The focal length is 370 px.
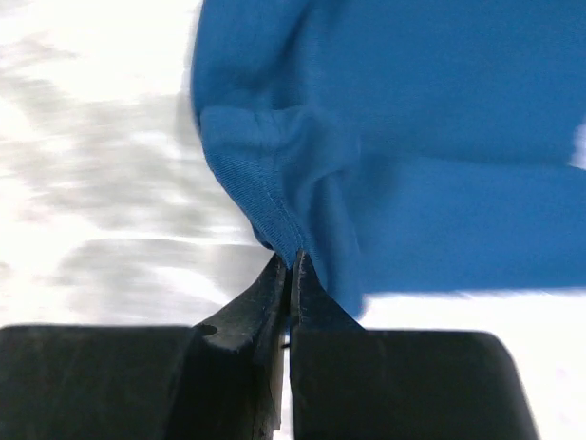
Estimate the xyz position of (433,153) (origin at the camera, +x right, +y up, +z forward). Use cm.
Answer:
(7.2, 3.4, 18.8)

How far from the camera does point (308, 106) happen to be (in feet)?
0.571

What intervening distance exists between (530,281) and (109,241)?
0.238 metres

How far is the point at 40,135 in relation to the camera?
0.531 ft

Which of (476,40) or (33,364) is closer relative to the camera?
(33,364)

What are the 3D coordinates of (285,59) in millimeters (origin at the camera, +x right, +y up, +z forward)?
(-3, 74, 170)

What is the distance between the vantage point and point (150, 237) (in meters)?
0.184

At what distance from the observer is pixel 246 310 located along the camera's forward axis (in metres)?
0.088

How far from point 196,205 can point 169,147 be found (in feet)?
0.097

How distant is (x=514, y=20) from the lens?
0.170 meters

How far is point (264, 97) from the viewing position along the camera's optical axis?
17.4cm

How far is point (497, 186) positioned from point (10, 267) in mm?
248

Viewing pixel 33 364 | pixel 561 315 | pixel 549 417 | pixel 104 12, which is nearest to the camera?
pixel 33 364

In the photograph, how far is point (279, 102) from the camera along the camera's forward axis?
0.573ft

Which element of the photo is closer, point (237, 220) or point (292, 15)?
point (292, 15)

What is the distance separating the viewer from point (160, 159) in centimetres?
17.2

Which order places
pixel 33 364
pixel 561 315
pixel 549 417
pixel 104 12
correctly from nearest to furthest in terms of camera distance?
pixel 33 364 → pixel 104 12 → pixel 561 315 → pixel 549 417

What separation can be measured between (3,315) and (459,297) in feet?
0.807

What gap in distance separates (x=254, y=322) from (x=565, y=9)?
0.668 feet

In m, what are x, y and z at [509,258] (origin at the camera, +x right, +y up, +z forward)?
(0.126, -0.023, 0.213)

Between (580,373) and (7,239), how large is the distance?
366 millimetres

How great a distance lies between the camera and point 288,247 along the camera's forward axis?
0.161m

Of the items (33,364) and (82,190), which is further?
(82,190)
